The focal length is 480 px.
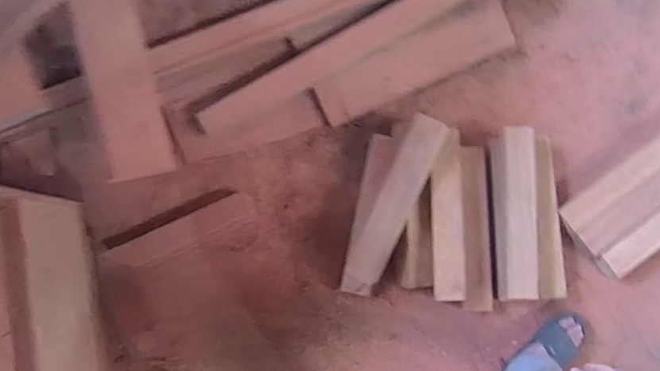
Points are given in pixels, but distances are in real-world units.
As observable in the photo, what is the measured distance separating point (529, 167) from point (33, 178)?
133.5 centimetres

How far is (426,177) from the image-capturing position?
1.227 m

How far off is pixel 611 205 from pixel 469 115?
0.486 metres

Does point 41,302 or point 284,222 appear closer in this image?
point 41,302

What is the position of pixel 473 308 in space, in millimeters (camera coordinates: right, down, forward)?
(398, 339, 1259)

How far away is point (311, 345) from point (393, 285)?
0.943 ft

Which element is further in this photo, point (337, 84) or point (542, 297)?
point (337, 84)

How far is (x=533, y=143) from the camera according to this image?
1.209m

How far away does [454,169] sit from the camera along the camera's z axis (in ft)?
4.025

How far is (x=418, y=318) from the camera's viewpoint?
1.307 meters

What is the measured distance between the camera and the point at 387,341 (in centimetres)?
130.5

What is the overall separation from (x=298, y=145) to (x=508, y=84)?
2.139 ft

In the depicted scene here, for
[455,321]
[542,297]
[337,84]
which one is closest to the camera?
[542,297]

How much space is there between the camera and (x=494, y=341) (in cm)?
123.8

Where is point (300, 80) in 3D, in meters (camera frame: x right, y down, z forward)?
(-0.079, -0.307, 1.444)

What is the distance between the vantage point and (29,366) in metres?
1.120

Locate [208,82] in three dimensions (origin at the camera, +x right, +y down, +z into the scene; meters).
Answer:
(-0.345, -0.297, 1.459)

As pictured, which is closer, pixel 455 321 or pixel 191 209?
pixel 455 321

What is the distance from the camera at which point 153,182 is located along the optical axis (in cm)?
146.5

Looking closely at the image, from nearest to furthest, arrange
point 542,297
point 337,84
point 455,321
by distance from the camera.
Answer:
point 542,297 < point 455,321 < point 337,84

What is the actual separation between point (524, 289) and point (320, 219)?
0.599 meters

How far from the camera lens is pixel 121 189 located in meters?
1.447

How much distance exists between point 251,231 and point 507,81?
87.6 cm
